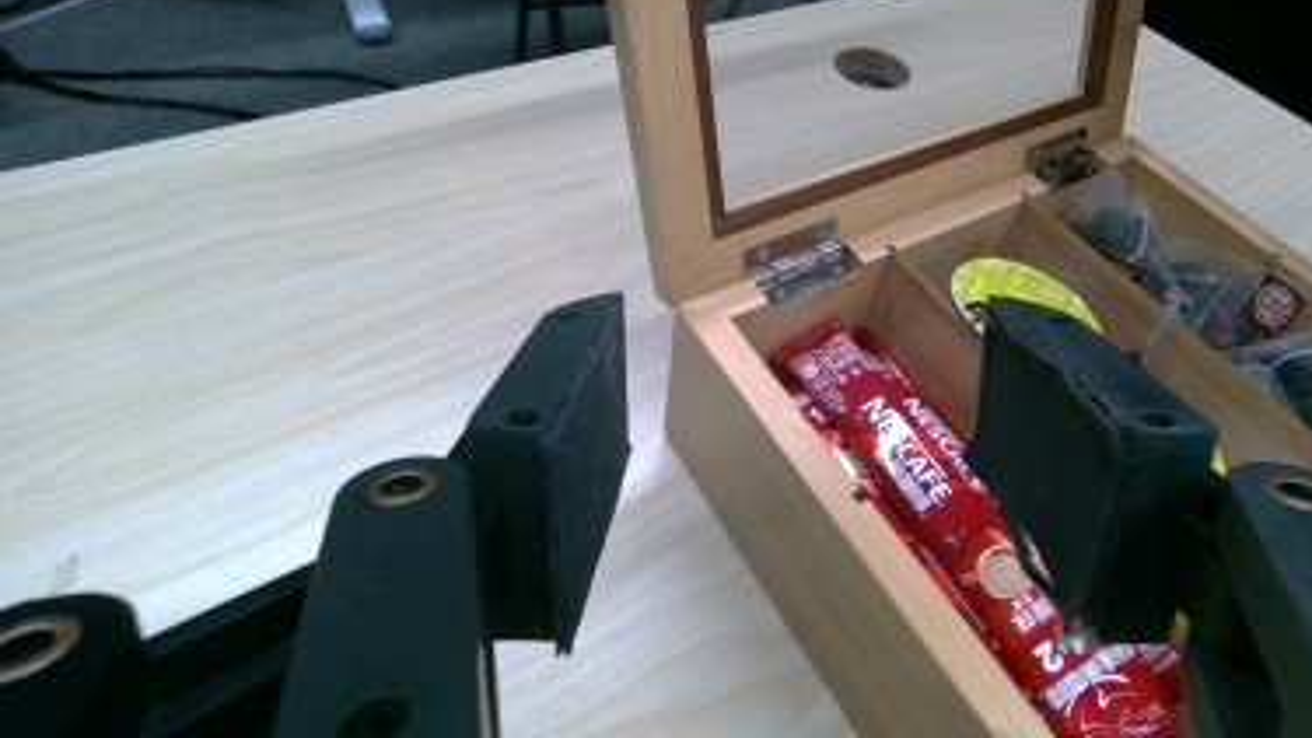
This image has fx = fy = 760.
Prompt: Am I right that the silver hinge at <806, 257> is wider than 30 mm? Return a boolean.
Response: false

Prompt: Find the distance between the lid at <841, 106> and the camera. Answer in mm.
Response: around 252 mm

